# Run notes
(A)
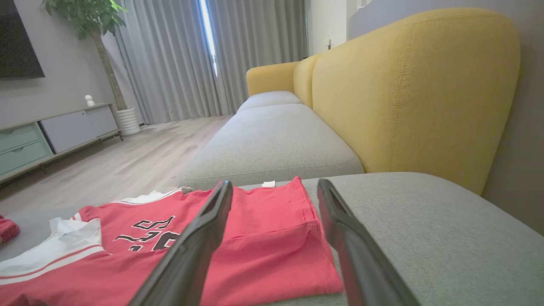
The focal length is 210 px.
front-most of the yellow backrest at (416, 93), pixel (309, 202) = Pixel (309, 202)
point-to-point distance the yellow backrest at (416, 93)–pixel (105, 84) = 148 in
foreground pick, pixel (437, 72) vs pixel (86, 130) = Pixel (437, 72)
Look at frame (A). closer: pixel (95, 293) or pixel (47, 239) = Pixel (95, 293)
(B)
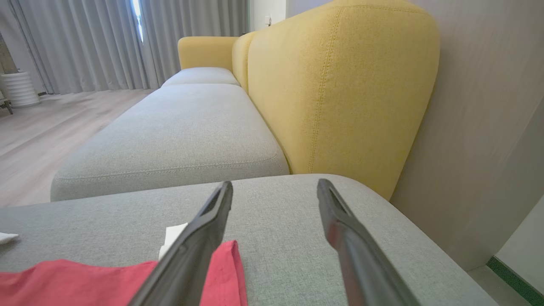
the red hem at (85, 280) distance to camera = 7 in
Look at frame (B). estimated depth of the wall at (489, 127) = 15 in
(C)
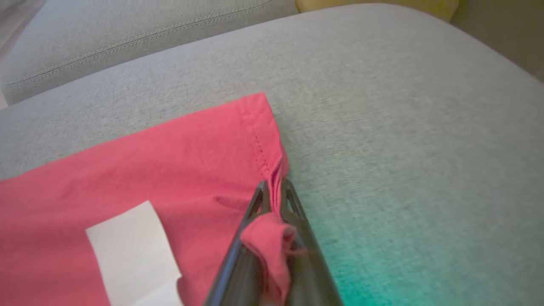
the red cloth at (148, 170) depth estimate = 5 in
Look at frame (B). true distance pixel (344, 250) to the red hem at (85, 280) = 9 in
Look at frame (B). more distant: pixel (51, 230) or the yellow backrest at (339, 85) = The yellow backrest at (339, 85)
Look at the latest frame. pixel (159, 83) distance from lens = 7 in
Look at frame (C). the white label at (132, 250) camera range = 4 in
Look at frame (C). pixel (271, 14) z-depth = 14 in
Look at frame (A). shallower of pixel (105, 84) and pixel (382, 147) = Pixel (382, 147)
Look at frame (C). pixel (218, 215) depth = 4 in
